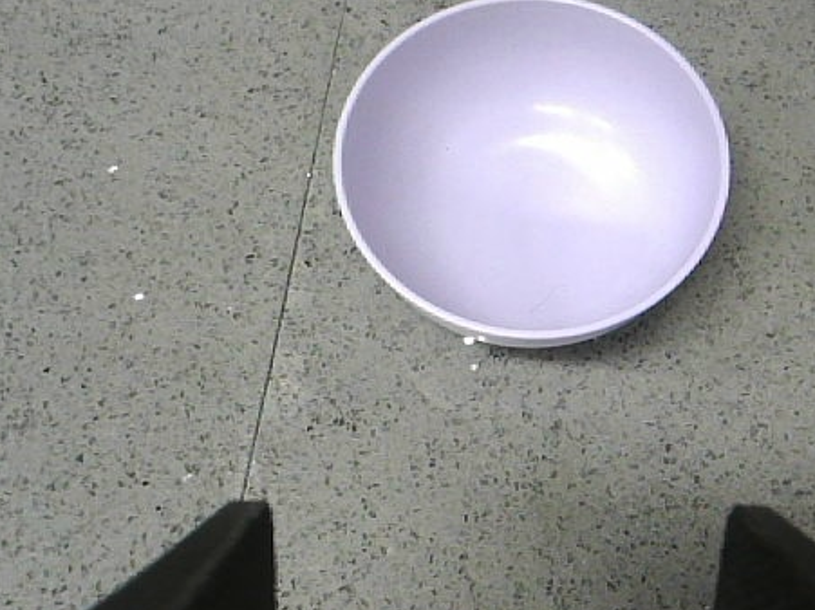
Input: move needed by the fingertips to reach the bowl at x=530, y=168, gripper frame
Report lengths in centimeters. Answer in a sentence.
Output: You'd move 1.3 cm right, 0.9 cm up and 25.4 cm forward.
